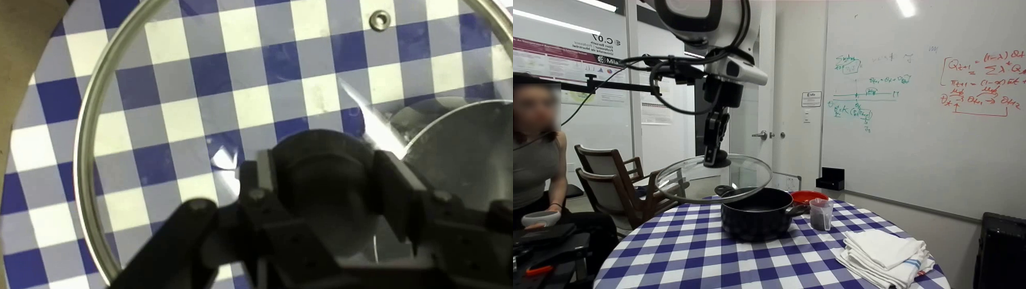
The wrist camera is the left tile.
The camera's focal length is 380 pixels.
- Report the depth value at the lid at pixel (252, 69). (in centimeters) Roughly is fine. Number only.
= 43
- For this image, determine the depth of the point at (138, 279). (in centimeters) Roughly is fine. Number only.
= 9
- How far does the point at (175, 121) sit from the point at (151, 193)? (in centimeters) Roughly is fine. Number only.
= 9
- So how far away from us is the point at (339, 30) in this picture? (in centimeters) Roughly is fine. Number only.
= 43
